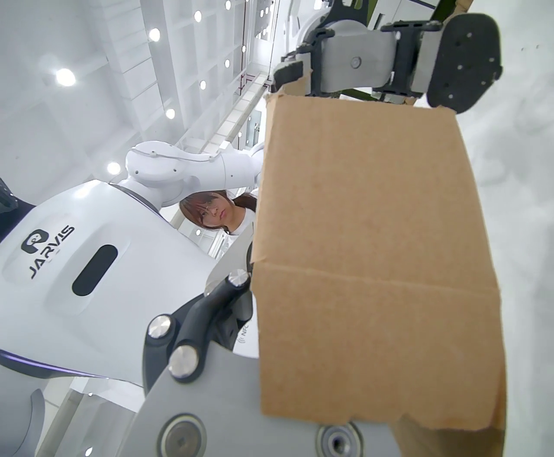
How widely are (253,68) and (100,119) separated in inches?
191.05

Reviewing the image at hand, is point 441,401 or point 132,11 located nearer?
point 441,401

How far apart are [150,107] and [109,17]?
1560mm

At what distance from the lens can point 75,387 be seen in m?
3.19

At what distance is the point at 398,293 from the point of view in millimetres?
55

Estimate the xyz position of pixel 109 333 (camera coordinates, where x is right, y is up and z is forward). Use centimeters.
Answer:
(-20.2, -14.2, 24.7)

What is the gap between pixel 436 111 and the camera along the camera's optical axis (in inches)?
3.21

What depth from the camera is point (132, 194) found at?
1.162 ft

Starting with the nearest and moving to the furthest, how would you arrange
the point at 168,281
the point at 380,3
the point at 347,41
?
the point at 347,41 < the point at 168,281 < the point at 380,3

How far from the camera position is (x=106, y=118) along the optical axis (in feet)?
12.19

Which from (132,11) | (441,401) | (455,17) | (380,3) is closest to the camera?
(441,401)

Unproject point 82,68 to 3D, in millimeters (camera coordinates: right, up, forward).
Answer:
(-3082, 2517, 3068)

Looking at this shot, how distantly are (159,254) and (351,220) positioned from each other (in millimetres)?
316

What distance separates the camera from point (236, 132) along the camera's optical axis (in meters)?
6.00

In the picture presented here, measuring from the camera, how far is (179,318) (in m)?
0.07

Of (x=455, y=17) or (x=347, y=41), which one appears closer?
(x=455, y=17)

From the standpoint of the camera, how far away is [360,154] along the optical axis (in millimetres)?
75

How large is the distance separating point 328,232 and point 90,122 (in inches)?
198.06

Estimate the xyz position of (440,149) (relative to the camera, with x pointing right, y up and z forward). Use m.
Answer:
(0.066, 0.028, 0.074)

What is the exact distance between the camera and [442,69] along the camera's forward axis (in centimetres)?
12.3

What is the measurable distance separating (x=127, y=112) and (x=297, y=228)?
5326mm

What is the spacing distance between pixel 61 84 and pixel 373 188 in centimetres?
485.2

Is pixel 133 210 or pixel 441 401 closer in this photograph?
pixel 441 401
